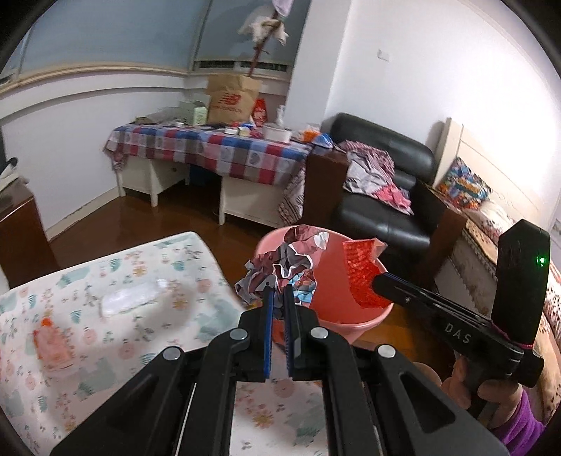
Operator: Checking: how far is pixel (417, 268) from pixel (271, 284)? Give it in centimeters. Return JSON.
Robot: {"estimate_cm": 117.3}
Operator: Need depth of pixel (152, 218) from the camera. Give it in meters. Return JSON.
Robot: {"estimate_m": 1.180}
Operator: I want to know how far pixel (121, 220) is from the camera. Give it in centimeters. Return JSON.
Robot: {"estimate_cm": 109.6}
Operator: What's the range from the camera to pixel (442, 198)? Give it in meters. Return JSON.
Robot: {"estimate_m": 0.946}
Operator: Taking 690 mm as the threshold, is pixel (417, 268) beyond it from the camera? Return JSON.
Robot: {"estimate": true}
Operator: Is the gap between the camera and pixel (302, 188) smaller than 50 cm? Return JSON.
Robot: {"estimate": false}
